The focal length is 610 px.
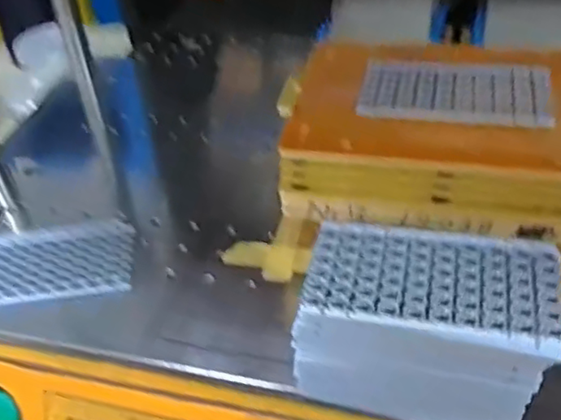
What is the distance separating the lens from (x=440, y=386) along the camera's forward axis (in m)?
0.308

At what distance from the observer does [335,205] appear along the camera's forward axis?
39.5 centimetres

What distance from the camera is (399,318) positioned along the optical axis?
0.282 meters

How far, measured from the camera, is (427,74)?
428 millimetres

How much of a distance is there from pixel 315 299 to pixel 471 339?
2.83 inches

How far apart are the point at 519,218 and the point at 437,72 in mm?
116

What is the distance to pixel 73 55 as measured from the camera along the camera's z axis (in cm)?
64.4

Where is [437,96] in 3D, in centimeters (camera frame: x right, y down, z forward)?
(9.7, -6.9, 40.9)

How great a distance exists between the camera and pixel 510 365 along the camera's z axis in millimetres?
285

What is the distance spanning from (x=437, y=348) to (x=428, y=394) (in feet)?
0.137

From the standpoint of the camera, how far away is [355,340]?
0.972ft

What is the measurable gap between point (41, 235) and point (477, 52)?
346 mm

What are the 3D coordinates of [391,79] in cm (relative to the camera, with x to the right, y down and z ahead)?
(7.1, -8.2, 42.3)

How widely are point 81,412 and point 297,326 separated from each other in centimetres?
16.0

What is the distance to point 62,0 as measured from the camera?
2.012 ft

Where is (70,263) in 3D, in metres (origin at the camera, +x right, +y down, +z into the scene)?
(-0.154, 0.041, 0.435)

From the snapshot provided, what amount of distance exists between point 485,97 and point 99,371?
0.294m

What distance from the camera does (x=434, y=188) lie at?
0.384 meters
